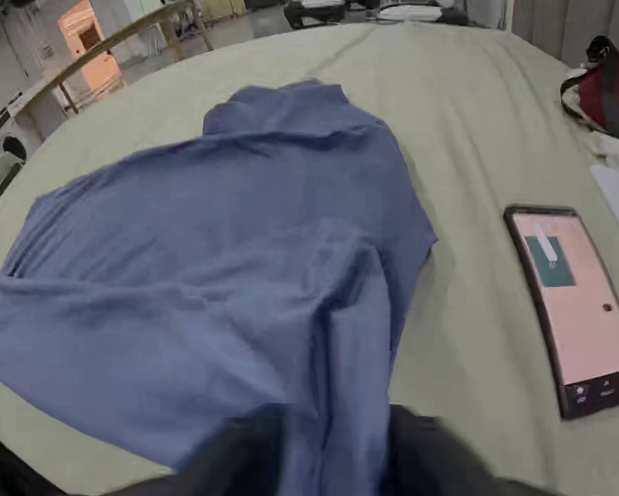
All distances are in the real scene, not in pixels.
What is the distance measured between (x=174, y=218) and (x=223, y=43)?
4794 mm

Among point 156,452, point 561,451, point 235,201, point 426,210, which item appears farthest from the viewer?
point 235,201

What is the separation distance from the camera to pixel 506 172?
0.23m

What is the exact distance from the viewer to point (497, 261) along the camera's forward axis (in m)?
0.18

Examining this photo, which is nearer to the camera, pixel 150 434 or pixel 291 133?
pixel 150 434

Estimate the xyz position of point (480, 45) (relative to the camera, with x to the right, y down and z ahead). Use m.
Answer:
(0.384, -0.498, 0.508)

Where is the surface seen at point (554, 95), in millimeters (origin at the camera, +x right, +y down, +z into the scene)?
(388, -270, 325)

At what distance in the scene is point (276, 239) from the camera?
0.22 m

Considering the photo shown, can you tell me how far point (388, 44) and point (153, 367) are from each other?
70.3 centimetres

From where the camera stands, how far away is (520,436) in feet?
0.35

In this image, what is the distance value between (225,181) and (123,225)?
0.13 metres

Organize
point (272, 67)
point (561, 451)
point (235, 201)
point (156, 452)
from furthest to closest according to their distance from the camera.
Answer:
1. point (272, 67)
2. point (235, 201)
3. point (156, 452)
4. point (561, 451)

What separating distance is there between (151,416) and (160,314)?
7.6 cm

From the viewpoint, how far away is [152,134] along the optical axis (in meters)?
0.44

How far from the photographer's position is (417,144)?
0.895 ft

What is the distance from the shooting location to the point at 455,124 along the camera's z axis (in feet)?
0.95

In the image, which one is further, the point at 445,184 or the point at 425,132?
the point at 425,132

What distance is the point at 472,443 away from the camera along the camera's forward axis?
0.11m

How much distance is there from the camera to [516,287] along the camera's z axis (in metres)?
0.16

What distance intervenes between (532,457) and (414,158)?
0.26m

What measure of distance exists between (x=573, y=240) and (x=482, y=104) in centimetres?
23.3

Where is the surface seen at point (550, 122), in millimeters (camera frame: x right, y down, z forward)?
(311, -181, 276)

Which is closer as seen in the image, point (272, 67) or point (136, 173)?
point (136, 173)
